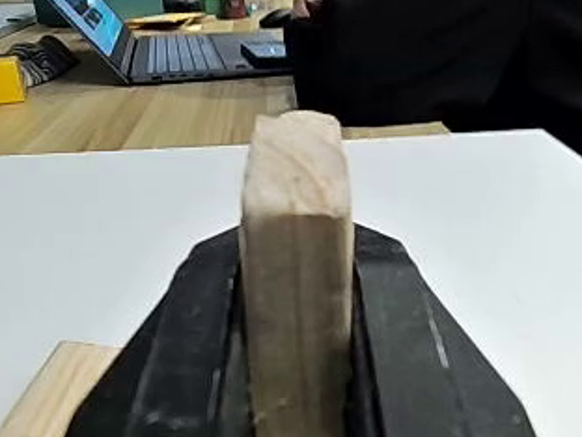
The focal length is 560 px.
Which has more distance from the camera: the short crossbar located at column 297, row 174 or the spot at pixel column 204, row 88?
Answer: The spot at pixel column 204, row 88.
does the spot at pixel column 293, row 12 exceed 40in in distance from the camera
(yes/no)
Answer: No.
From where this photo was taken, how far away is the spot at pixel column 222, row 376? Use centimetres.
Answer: Approximately 6.0cm.
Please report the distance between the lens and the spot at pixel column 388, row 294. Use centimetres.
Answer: Approximately 7.2cm.
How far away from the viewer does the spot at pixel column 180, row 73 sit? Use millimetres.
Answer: Approximately 752mm.
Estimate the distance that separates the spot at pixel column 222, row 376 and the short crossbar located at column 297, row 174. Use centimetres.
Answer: Approximately 2.5cm.
